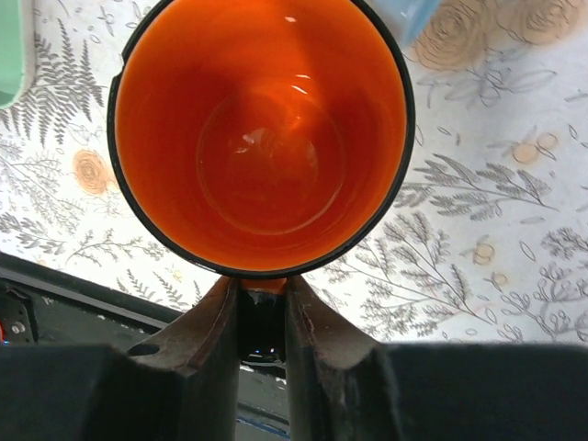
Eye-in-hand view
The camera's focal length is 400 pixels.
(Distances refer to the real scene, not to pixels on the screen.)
- Distance (the spot at pixel x=418, y=65, the spot at pixel x=152, y=191): 7 inches
- sensor-to-spot at pixel x=418, y=65 distance: 9 inches
- the spot at pixel x=10, y=327 z-depth: 17 inches
- the spot at pixel x=277, y=390 or the spot at pixel x=152, y=191 in front: the spot at pixel x=152, y=191
